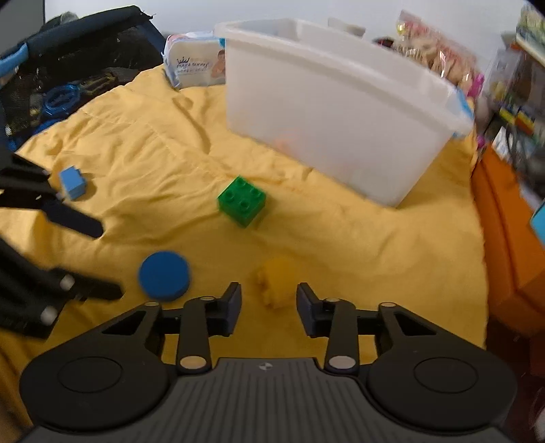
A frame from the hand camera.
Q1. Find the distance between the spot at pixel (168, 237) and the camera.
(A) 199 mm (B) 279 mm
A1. A

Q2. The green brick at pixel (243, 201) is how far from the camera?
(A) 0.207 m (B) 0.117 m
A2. A

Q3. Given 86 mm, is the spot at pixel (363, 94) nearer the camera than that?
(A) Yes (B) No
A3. B

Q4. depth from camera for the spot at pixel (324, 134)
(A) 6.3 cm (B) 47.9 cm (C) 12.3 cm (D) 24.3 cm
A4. D

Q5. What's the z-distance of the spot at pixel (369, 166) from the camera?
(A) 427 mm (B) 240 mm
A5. B

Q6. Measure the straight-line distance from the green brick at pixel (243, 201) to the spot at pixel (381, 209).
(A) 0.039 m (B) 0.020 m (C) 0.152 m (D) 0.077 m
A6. C

